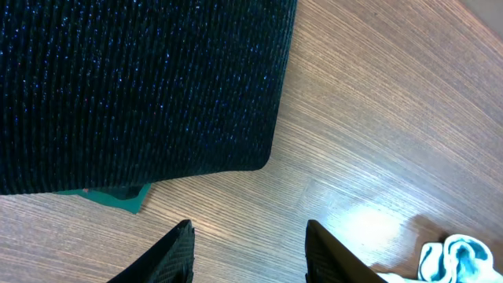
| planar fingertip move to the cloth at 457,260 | right by 277mm, down by 221mm |
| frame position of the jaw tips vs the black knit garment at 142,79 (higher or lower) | lower |
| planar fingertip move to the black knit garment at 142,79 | left by 43mm, up by 50mm |
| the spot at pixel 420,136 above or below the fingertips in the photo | above |
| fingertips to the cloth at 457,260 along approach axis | 165mm |
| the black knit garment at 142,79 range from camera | 103mm |
